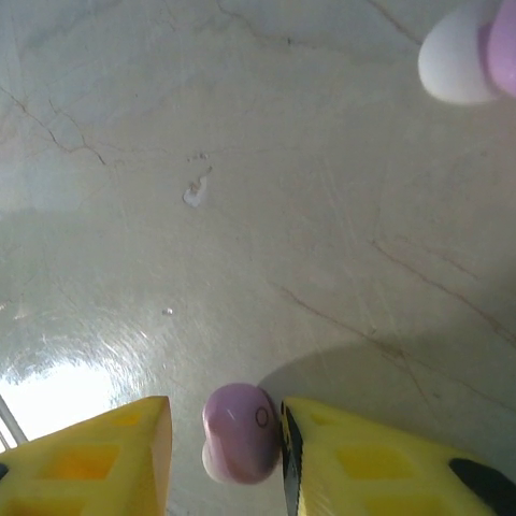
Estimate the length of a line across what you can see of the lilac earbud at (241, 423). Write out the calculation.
Real span: about 2.1 cm
Endpoints: (241, 383), (241, 484)
Apparent span = 484 - 383 = 101 px
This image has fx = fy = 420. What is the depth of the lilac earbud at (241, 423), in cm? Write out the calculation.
Depth = focal length * real span / apparent span = 420 * 2.1 / 101 = 8.7 cm
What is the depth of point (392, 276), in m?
0.07
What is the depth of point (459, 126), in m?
0.06
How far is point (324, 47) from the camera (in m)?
0.07
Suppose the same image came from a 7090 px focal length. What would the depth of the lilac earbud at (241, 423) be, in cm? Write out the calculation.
Depth = focal length * real span / apparent span = 7090 * 2.1 / 101 = 147.4 cm
